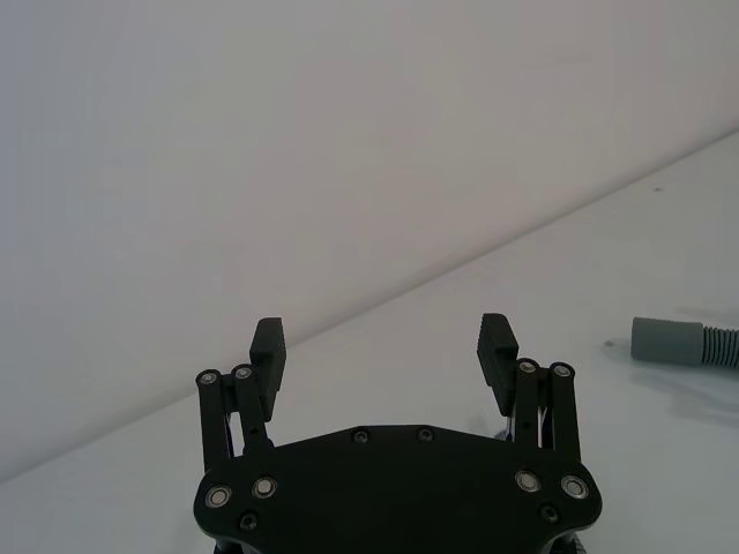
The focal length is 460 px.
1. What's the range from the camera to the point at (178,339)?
14.6 inches, roughly.
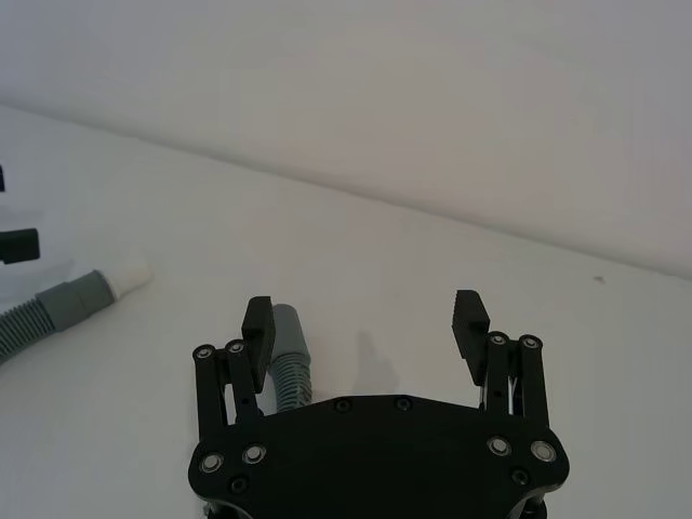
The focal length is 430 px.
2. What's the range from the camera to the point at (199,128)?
17.4 inches, roughly.
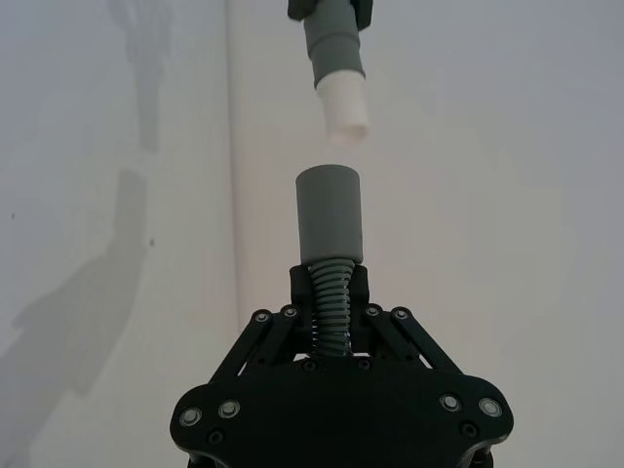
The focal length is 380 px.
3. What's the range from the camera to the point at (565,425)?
18.0 inches, roughly.
